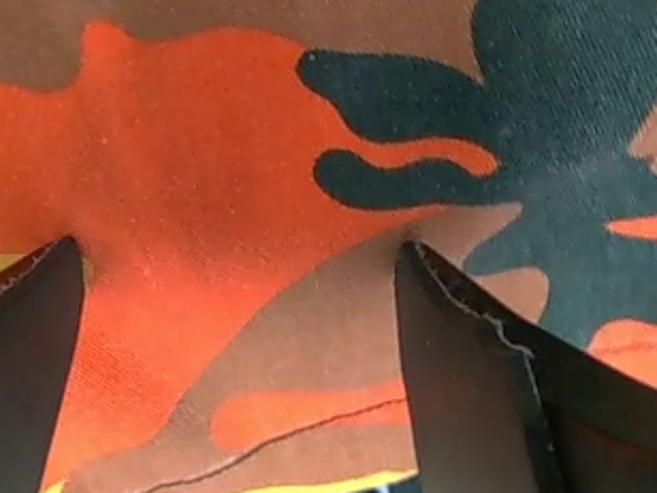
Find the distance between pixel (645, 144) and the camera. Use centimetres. About 14.0 cm
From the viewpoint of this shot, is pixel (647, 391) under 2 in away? No
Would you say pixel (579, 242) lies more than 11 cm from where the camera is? Yes
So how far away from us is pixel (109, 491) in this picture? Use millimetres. About 183 mm
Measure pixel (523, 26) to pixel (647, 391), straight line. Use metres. About 0.057 m
